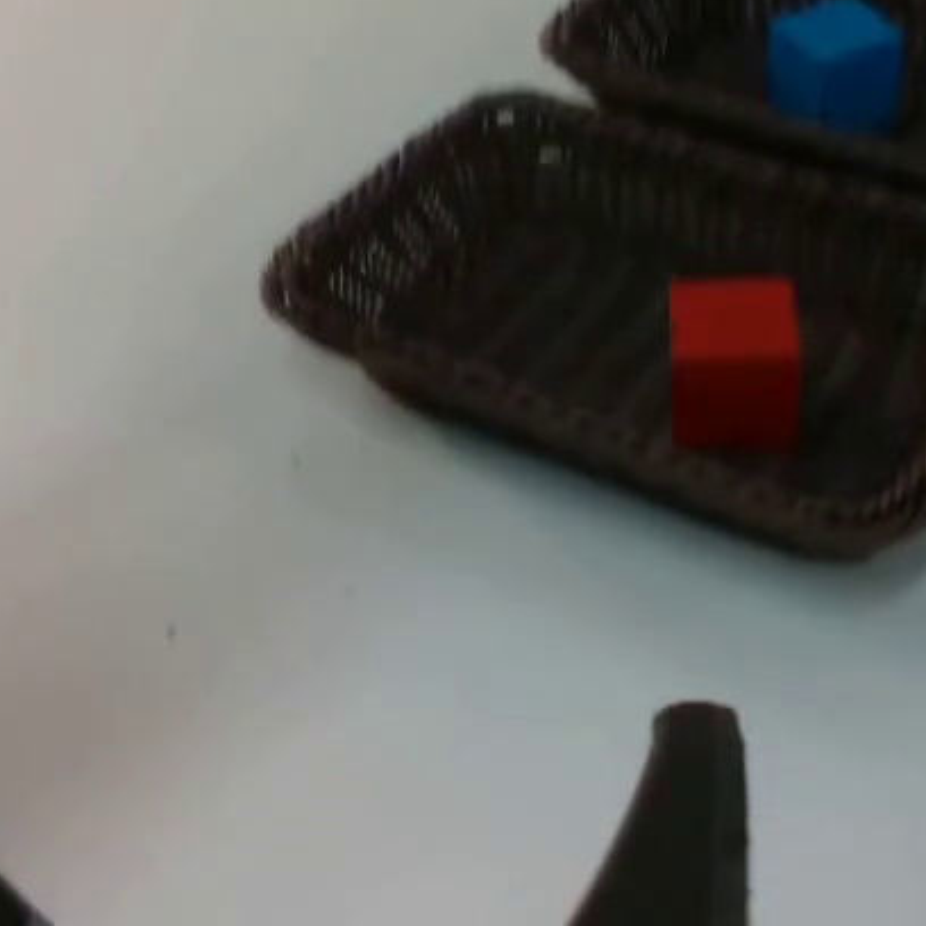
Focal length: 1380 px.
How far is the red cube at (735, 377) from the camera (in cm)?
55.0
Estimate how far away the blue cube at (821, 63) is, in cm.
69.0
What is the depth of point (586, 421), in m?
0.50
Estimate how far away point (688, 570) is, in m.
0.53
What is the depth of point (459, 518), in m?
0.55
